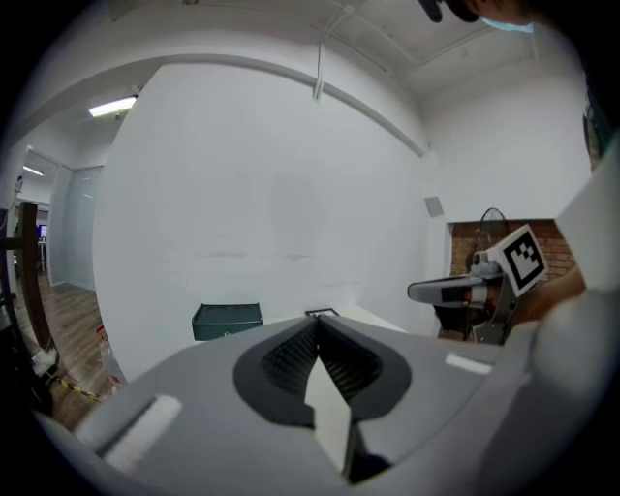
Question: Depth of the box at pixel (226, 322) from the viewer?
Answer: 40.8 centimeters

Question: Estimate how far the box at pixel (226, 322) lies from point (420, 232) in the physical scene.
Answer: 149.7 centimeters

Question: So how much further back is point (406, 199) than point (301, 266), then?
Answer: 35.9 centimeters

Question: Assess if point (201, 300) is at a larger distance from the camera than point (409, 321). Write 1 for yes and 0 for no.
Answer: 0

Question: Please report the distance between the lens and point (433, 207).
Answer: 114.0 centimeters

